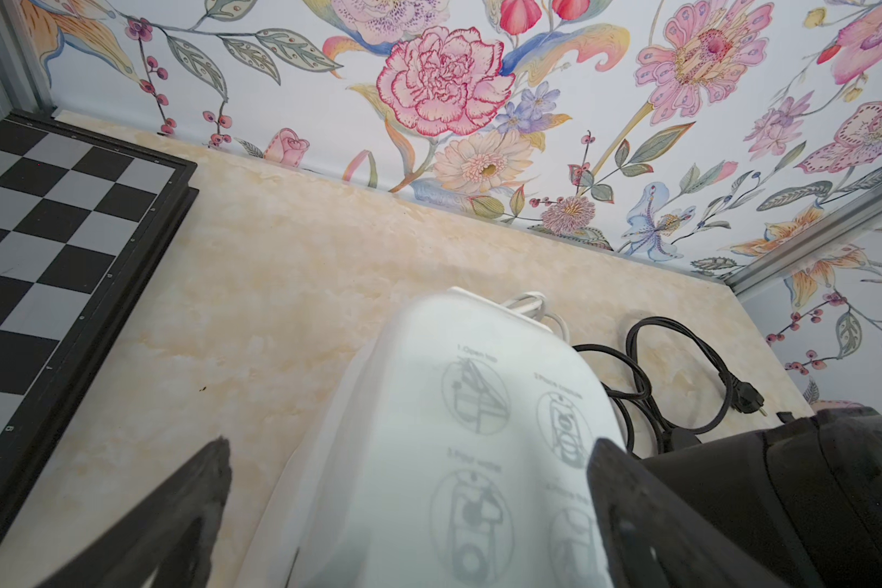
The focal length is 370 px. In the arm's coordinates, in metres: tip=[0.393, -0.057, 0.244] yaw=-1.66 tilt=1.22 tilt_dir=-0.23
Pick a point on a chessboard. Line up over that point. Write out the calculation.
Chessboard: pixel (7, 276)
Where the gripper would land: (412, 462)
Gap right in the image ≈ -0.231 m
Gap up in the image ≈ 0.136 m
Image right, in the arm's axes = (cos(yaw), sin(yaw)) = (cos(-1.66), sin(-1.66)) = (-0.089, -0.996)
Image up, in the arm's axes = (-sin(yaw), cos(yaw)) = (0.996, -0.089)
Move = gap right * image right + gap up * image up = -0.231 * (-0.089, -0.996) + 0.136 * (0.996, -0.089) = (0.156, 0.218) m
Target = tip + move = (0.393, -0.057) + (0.156, 0.218) = (0.549, 0.161) m
Length of the move = sqrt(0.156^2 + 0.218^2) = 0.268 m
Lined up to begin with (within 0.02 m)? 0.268 >= 0.02, so no
